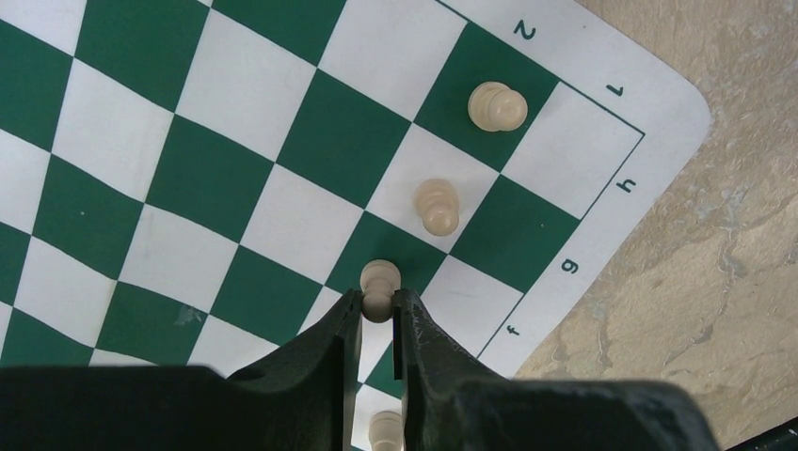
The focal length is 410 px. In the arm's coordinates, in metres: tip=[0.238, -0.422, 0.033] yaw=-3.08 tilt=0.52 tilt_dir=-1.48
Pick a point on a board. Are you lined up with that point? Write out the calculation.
Board: pixel (228, 131)
Going straight down, the gripper lands at: (383, 297)
Error right in the picture ≈ -0.056 m
Error up in the picture ≈ 0.059 m
Picture right, in the arm's axes = (cos(yaw), sin(yaw)) = (cos(-3.08), sin(-3.08)) = (-0.998, -0.062)
Picture up, in the arm's axes = (-sin(yaw), cos(yaw)) = (0.062, -0.998)
Move = error right × picture right + error up × picture up = -0.056 × (-0.998, -0.062) + 0.059 × (0.062, -0.998) = (0.060, -0.055) m
New position = tip + move = (0.238, -0.422) + (0.060, -0.055) = (0.298, -0.477) m
Length of the move = √(0.060² + (-0.055)²) = 0.081 m
Lined up (within 0.02 m)? 0.081 ≥ 0.02, so no
